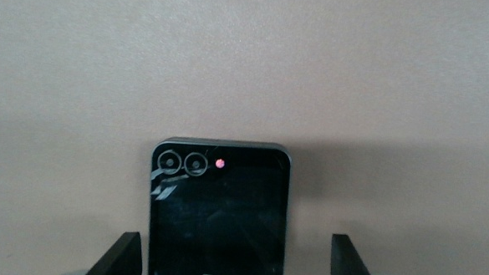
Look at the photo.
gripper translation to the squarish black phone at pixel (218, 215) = 1.0 cm left, 1.5 cm up, 0.2 cm back
